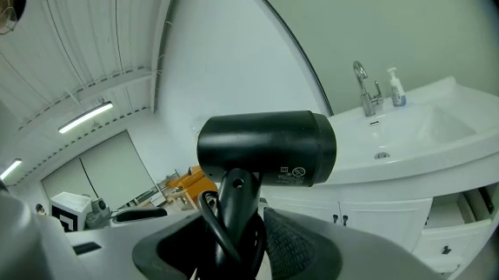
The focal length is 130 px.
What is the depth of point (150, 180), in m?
3.56
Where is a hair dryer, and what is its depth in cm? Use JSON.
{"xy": [265, 148], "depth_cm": 10.8}
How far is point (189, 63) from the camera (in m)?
1.44
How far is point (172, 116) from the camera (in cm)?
276.6
